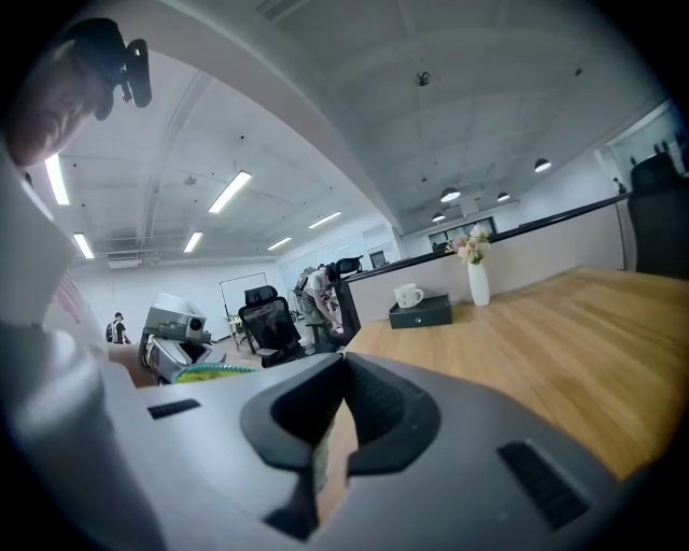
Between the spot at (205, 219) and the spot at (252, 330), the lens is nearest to the spot at (252, 330).
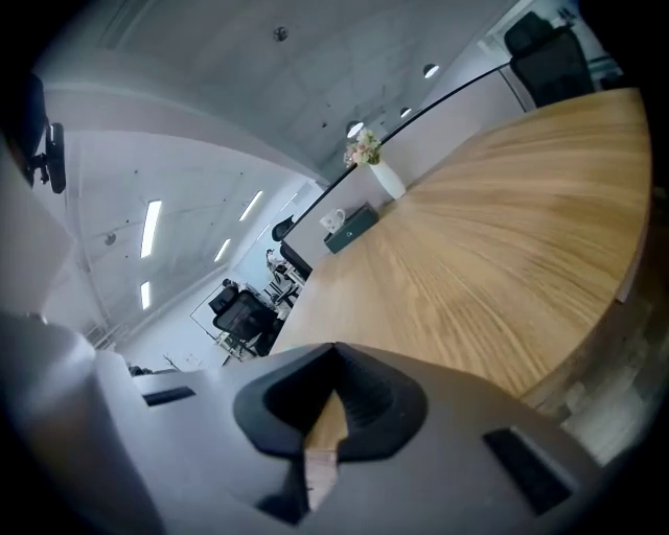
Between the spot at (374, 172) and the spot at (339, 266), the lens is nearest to the spot at (339, 266).
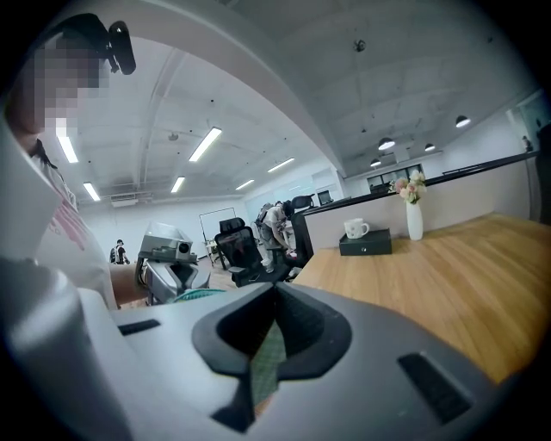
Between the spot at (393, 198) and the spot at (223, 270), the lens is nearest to the spot at (393, 198).
